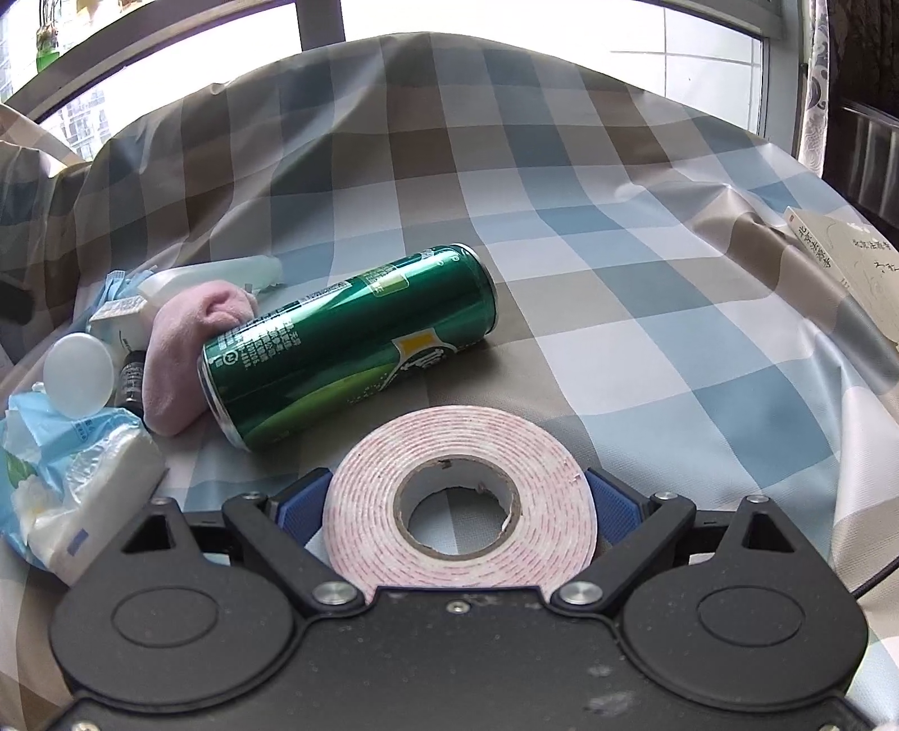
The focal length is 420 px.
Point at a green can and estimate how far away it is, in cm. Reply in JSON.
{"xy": [335, 346], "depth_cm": 17.0}
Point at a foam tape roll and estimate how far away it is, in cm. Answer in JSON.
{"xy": [428, 450], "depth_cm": 14.2}
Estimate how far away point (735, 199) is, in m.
0.280
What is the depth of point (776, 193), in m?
0.329
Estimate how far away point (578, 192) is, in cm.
38.2
